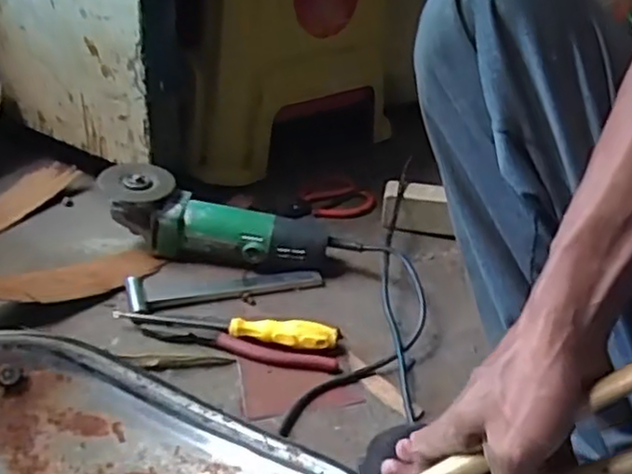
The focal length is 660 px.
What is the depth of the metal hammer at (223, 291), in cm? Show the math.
Edges: (126, 292), (321, 286)
Physical size across the view: about 21.6 cm
Size in pixels = sqrt((321 - 126)^2 + (292 - 286)^2) = 195 px
Depth = focal length * physical size / size in pixels = 660 * 21.6 / 195 = 73.1 cm
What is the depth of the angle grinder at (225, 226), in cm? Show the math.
Edges: (96, 181), (328, 261)
Physical size across the view: about 28.9 cm
Size in pixels = sqrt((328 - 96)^2 + (261 - 181)^2) = 245 px
Depth = focal length * physical size / size in pixels = 660 * 28.9 / 245 = 77.9 cm
